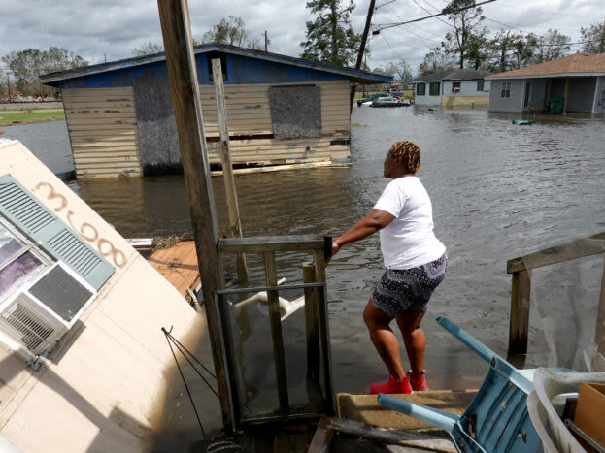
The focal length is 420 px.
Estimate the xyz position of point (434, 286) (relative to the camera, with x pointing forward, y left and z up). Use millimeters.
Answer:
(2868, -894, -408)

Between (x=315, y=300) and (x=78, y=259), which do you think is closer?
(x=315, y=300)

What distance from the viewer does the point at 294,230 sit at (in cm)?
870

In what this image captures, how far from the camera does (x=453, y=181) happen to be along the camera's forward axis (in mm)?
12403

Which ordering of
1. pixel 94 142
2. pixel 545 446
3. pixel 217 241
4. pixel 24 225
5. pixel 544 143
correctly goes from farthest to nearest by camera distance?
pixel 544 143
pixel 94 142
pixel 24 225
pixel 217 241
pixel 545 446

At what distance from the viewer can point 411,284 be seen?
278cm

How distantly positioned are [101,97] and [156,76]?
1856 mm

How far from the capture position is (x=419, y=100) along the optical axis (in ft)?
156

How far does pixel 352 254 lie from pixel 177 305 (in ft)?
11.1

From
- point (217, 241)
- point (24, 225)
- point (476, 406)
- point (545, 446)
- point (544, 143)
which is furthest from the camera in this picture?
point (544, 143)

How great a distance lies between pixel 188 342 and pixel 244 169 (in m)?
10.7

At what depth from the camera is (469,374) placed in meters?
3.98

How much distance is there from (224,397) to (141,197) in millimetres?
9909

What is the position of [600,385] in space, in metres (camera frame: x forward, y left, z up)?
(1.39, -0.98, -0.52)

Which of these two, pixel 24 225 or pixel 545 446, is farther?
pixel 24 225

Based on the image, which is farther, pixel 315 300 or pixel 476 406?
pixel 315 300

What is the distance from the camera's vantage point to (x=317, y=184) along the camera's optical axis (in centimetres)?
1251

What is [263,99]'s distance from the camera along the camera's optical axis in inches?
547

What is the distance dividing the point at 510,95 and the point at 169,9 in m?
36.0

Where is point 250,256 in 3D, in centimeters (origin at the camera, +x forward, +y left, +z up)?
(724, 90, -51)

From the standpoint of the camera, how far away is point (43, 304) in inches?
110

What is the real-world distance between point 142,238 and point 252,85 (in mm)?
7508

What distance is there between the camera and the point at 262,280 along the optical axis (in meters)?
6.31
